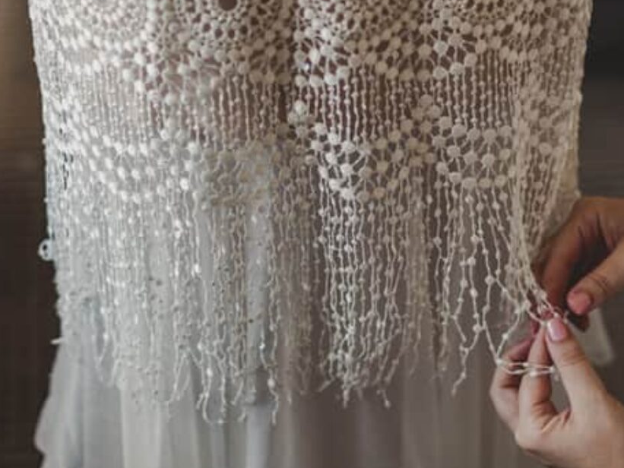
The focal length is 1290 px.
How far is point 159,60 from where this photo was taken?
0.69 m

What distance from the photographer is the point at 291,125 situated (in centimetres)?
72

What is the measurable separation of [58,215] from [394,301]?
218mm

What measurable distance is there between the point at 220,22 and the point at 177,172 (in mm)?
100

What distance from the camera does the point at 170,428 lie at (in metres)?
0.90

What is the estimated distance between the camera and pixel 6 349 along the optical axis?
136 cm

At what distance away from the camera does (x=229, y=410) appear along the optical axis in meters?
0.90

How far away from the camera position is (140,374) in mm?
837

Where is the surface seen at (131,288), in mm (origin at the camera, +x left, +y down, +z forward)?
(110, 33, 788)

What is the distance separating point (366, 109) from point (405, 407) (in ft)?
0.96

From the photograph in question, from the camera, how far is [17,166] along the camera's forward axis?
5.21ft

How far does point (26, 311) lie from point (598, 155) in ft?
2.33

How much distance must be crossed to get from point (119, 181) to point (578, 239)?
301mm

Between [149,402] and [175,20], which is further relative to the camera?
[149,402]

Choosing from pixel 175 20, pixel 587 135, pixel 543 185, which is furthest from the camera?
pixel 587 135

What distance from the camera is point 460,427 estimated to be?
3.15 ft

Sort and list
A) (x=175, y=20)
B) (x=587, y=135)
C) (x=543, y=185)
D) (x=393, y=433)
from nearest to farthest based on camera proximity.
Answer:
1. (x=175, y=20)
2. (x=543, y=185)
3. (x=393, y=433)
4. (x=587, y=135)

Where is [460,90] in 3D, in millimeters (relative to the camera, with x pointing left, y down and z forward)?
(-83, -79, 714)

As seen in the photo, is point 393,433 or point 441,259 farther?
point 393,433

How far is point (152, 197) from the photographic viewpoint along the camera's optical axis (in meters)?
0.74

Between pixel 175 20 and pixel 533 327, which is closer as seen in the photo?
pixel 175 20

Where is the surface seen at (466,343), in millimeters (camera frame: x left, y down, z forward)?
(-110, 77, 921)

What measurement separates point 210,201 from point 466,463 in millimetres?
359
